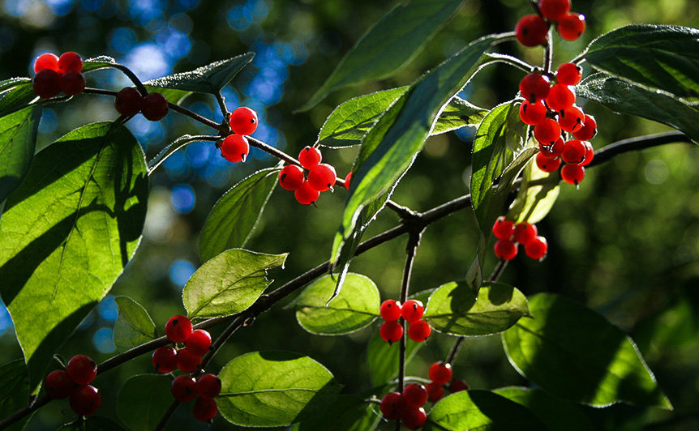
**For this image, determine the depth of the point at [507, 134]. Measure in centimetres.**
About 22.2 cm.

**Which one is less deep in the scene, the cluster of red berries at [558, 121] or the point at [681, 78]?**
The point at [681, 78].

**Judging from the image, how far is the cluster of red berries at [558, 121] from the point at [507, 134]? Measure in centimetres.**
About 1.6 cm.

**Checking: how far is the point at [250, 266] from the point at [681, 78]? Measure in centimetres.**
About 11.8 cm.

